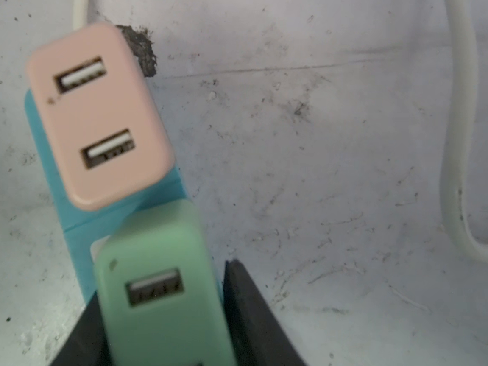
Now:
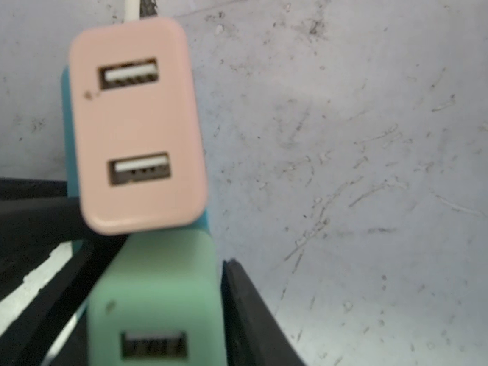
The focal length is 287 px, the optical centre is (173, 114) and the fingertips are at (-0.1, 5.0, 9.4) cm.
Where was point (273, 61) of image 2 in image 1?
[257, 134]
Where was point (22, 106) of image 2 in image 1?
[16, 138]
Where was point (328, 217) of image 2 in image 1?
[288, 291]
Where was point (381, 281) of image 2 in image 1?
[328, 359]
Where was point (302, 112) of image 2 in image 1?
[277, 187]
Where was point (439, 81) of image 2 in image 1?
[406, 178]
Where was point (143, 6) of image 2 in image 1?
[143, 62]
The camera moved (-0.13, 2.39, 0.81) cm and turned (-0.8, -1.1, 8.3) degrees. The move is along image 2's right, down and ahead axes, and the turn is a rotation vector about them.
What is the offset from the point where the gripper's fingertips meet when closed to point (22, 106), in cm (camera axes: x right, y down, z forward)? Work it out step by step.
Match in image 1: (16, 138)
Lens distortion: small
Without the rotation = (16, 138) rotated by (0.8, 1.1, -8.3) degrees = (28, 156)
Parallax in y = 156 - 106 = 50 px
Pixels from centre = 156 - 114 = 42 px
Depth = (focal length * move down - pixels from centre * move ahead) / parallax = (287 * 2.39 - 42 * 0.81) / 50 = (685.93 - 34.02) / 50 = 651.91 / 50 = 13.0 cm
Right of the camera = (x - centre x) * depth / focal length = (22 - 173) * 13.0 / 287 = -6.8 cm
Down from the camera = (y - centre y) * depth / focal length = (106 - 114) * 13.0 / 287 = -0.4 cm
Offset = (right, down, depth) - fingertips = (-6.8, -0.4, 13.0) - (-0.1, 5.0, 9.4) = (-6.7, -5.4, 3.6) cm
Between the fingers? no
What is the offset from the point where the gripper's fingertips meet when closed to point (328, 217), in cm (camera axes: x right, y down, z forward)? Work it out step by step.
Match in image 1: (288, 291)
Lens distortion: small, but non-square pixels can throw off triangulation
Depth by eye ~ 12.4 cm
Right of the camera ~ 6.7 cm
Down from the camera ~ 4.2 cm
Offset = (right, down, depth) - fingertips = (6.7, 4.2, 12.4) - (-0.1, 5.0, 9.4) = (6.8, -0.8, 3.0) cm
Between the fingers? no
